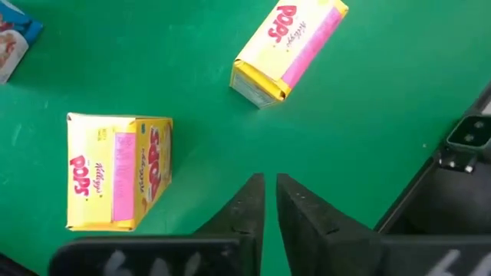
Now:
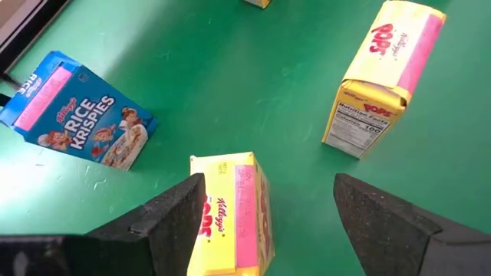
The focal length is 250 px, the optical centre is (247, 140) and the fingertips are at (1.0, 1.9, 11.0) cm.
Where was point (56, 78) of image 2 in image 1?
out of view
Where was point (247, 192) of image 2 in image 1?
[126, 159]
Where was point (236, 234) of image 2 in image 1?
[113, 195]
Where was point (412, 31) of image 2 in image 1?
[311, 23]
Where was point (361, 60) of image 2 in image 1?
[258, 41]
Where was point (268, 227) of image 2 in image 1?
[161, 168]
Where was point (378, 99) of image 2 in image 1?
[263, 86]
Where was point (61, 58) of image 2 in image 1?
out of view
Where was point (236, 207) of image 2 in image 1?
[114, 172]
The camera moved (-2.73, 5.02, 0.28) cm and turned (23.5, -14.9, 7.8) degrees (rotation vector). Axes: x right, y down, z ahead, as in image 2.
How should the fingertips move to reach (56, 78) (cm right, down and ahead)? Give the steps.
Match in image 1: out of view, so can't triangulate
Depth by eye ≈ 19.0 cm
Right of the camera ≈ -14.8 cm
Down from the camera ≈ -4.8 cm
From the fingertips = (right, down, depth) - fingertips = (-14.8, -4.8, 19.0) - (1.0, 1.9, 11.0) = (-15.8, -6.7, 8.0) cm
Between the fingers? no
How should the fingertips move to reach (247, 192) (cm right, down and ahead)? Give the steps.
Match in image 1: (126, 159)
Lens distortion: small
With the camera's turn undone = (126, 159) rotated by (-23.5, 14.9, -7.8) degrees = (200, 279)
Shift in y = 279 - 192 = 87 px
Pixels from centre = 279 - 140 = 139 px
Depth = (focal length × move down - pixels from centre × move ahead) / shift = (250 × 5.02 - 139 × 0.28) / 87 = (1255 - 38.92) / 87 = 1216.08 / 87 = 14.0 cm
Right of the camera = (x - centre x) × depth / focal length = (247 - 247) × 14.0 / 250 = 0.0 cm
Down from the camera = (y - centre y) × depth / focal length = (192 - 140) × 14.0 / 250 = 2.9 cm
From the fingertips = (right, down, depth) - fingertips = (0.0, 2.9, 14.0) - (1.0, 1.9, 11.0) = (-1.0, 1.0, 3.0) cm
Between the fingers? no
